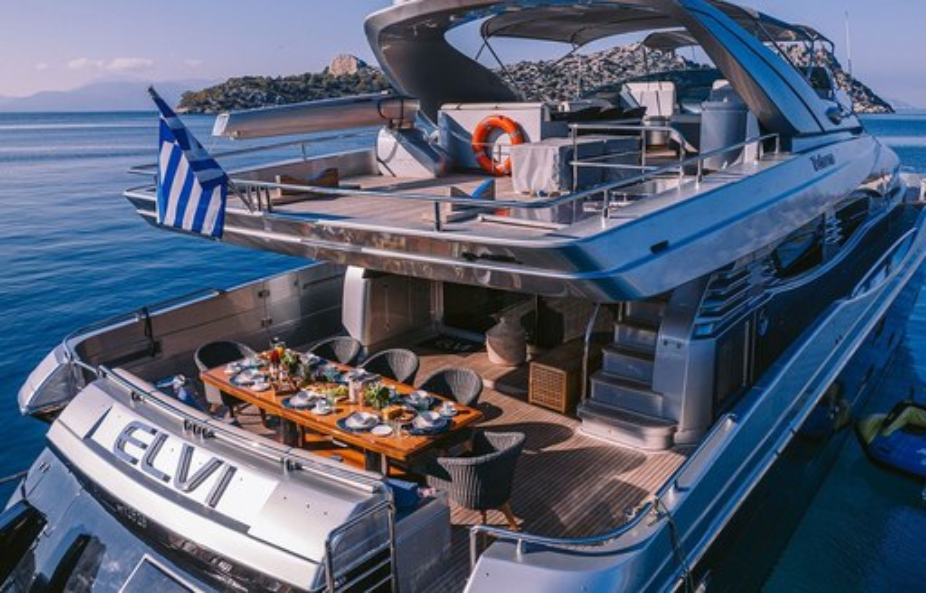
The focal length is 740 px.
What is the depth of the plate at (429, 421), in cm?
563.9
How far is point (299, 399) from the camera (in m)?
6.07
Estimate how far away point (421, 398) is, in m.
6.04
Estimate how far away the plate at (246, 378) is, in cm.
657.8
